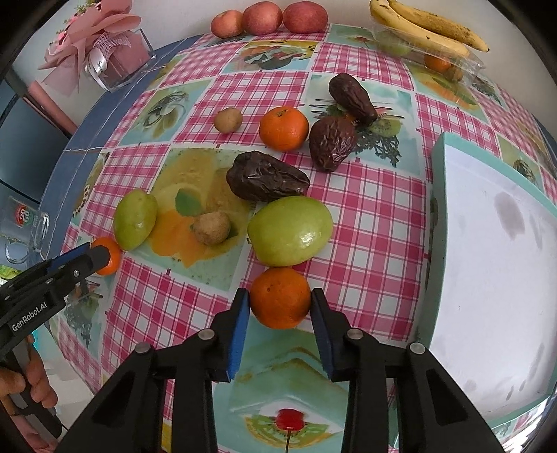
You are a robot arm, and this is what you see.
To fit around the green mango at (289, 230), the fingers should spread 4.8 centimetres.
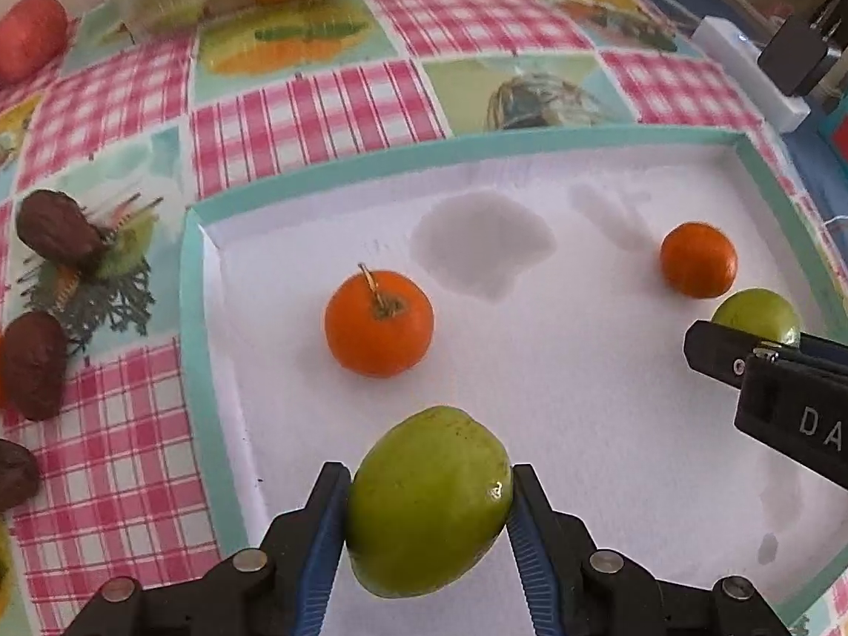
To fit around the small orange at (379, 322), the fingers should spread 3.5 centimetres.
